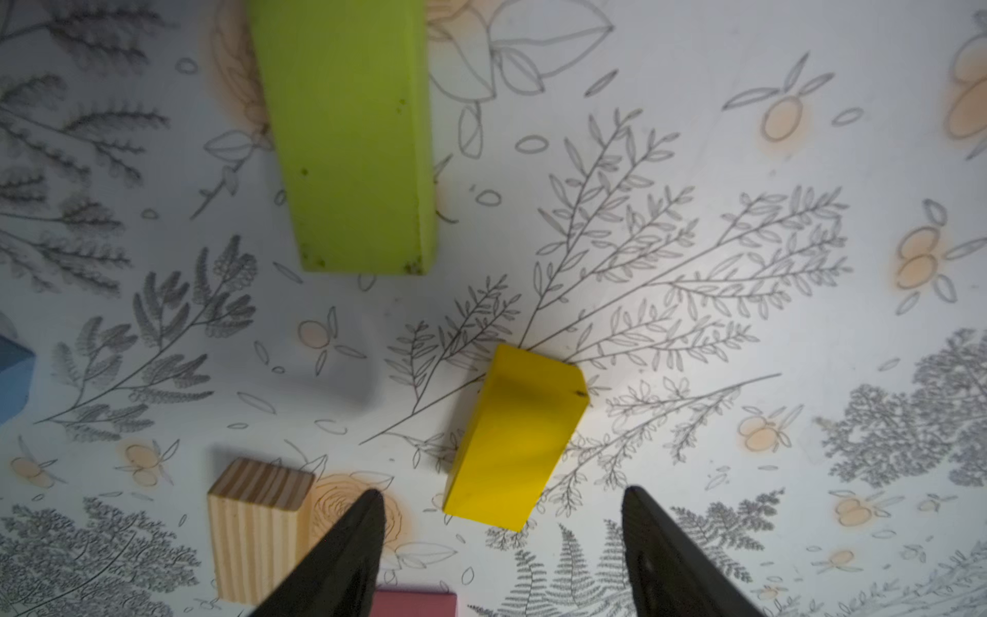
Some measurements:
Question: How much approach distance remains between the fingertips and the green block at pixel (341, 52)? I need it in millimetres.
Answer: 14 millimetres

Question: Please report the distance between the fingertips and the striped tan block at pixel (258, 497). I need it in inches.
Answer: 3.3 inches

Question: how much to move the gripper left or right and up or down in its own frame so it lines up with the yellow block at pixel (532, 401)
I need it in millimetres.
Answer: Right by 9 millimetres, up by 23 millimetres

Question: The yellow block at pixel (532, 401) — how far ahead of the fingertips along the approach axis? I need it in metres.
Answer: 0.011 metres

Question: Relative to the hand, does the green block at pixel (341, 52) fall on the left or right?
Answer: Left

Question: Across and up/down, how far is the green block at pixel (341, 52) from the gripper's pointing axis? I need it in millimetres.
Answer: Left by 29 millimetres, up by 98 millimetres

